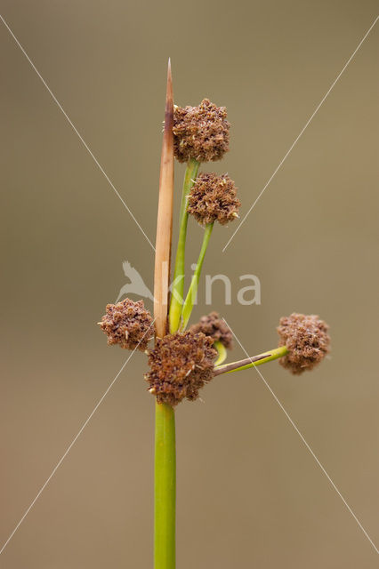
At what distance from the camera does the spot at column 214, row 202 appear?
13.4 centimeters

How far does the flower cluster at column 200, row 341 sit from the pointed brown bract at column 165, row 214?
2.0 centimeters

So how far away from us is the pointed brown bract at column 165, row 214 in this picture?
13.5 centimeters

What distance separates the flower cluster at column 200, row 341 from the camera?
13.1 centimeters

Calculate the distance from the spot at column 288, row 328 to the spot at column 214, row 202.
2.7 centimeters

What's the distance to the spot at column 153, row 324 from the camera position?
13.5 centimeters

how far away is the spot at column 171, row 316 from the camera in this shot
13.6 centimeters

